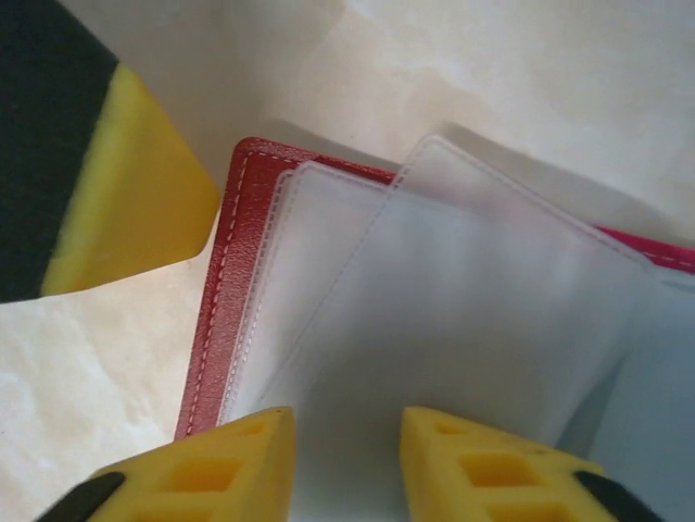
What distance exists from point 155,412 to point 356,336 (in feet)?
0.21

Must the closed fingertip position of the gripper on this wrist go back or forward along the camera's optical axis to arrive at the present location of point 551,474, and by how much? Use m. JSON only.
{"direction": "back", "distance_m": 0.031}

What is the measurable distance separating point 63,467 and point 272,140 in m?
0.12

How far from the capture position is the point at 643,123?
3.20 inches

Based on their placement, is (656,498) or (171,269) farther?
(171,269)

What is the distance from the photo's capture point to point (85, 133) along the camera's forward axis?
0.06 m

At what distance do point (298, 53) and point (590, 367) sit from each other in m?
0.10

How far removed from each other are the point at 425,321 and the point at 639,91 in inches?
2.41

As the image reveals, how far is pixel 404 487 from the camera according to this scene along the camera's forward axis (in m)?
0.10

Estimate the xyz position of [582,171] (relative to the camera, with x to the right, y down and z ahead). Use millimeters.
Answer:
(47, -19, 85)

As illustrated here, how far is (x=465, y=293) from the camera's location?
90 millimetres

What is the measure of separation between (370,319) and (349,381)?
1.6cm

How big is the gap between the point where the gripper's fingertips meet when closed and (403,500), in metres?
0.02

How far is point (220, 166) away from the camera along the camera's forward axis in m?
0.11

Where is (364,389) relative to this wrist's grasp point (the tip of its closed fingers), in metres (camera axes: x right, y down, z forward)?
(0.003, -0.007, 0.005)

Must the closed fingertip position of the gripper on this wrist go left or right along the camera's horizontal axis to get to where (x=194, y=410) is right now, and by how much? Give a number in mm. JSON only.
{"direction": "left", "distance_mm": 42}

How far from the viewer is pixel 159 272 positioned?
117mm

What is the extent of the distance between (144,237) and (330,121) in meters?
0.05

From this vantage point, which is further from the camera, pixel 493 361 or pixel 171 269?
pixel 171 269

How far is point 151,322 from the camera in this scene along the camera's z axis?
119 millimetres

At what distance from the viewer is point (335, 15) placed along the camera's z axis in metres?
0.10

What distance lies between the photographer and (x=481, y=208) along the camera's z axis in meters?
0.09

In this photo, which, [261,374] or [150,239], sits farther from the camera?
[261,374]

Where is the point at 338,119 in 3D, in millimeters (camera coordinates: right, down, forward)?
(-2, -34, 99)

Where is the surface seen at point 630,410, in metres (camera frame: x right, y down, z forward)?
(0.056, 0.029, 0.084)
